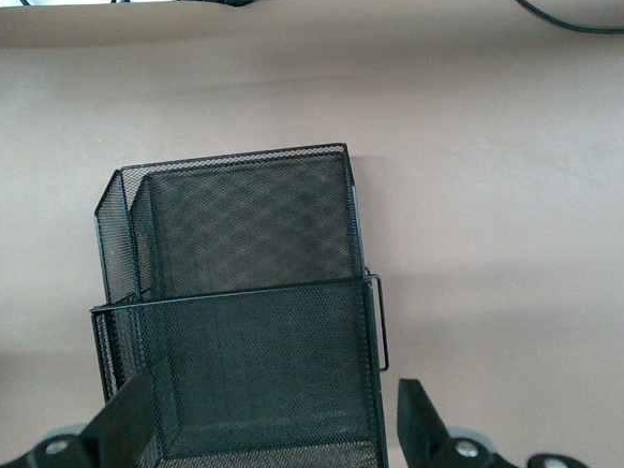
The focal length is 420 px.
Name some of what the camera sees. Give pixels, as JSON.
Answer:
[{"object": "black wire-mesh basket", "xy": [240, 334]}]

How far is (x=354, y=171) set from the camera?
50.6cm

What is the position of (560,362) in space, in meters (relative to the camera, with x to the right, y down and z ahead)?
(0.309, 0.159, 0.514)

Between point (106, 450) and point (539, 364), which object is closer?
point (106, 450)

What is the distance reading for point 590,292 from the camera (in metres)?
0.511

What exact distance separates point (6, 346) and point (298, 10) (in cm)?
55.6

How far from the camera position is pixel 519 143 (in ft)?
1.652

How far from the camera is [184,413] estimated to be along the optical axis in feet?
1.679

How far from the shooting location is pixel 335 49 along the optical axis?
1.641 feet

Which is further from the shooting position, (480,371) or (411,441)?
(480,371)

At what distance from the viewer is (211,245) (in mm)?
510

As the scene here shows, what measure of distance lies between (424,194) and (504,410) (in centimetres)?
28.8

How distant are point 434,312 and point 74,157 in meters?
0.485

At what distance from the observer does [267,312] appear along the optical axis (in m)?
0.508

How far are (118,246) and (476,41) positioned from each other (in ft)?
1.541

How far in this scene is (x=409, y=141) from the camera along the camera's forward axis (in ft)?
1.654

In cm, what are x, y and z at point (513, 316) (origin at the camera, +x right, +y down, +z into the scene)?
(24.8, 10.1, 51.2)

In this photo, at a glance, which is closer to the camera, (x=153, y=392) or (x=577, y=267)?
(x=153, y=392)
